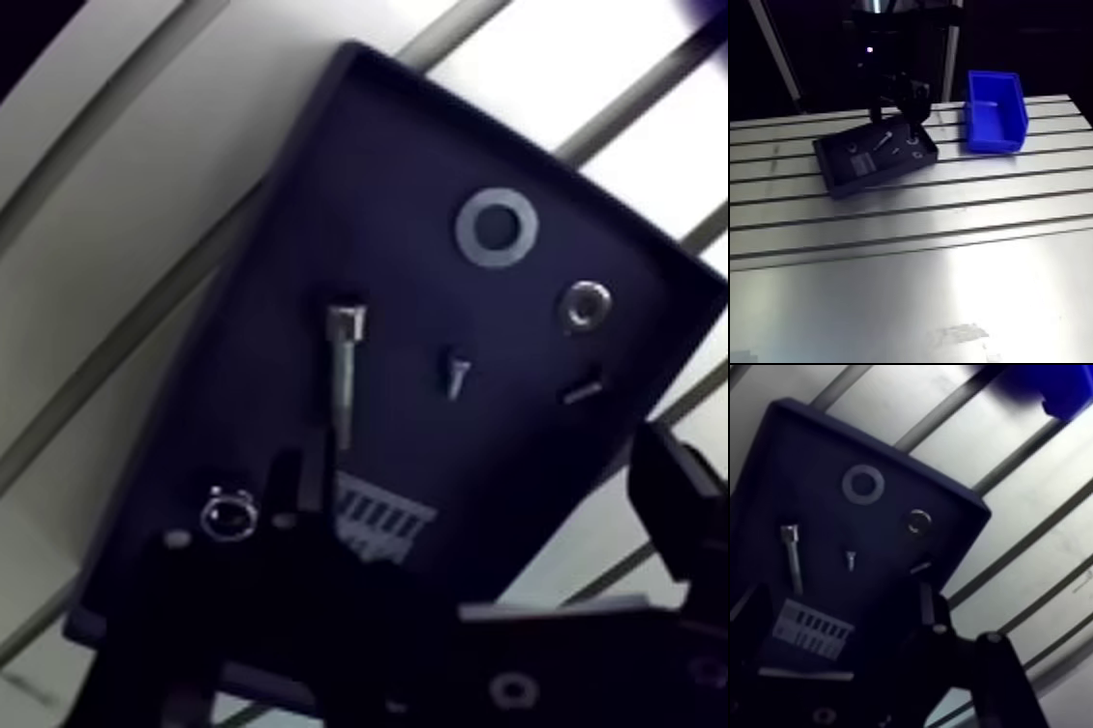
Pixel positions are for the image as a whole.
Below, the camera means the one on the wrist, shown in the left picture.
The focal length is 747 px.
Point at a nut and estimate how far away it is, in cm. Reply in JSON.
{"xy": [585, 302], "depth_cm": 21.6}
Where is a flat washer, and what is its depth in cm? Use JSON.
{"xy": [496, 229], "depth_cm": 20.3}
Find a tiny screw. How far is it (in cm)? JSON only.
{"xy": [456, 365], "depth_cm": 21.5}
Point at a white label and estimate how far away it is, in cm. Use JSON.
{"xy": [365, 516], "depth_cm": 24.5}
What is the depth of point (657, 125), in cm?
19.8
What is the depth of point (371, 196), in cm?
19.6
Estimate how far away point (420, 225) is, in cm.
20.1
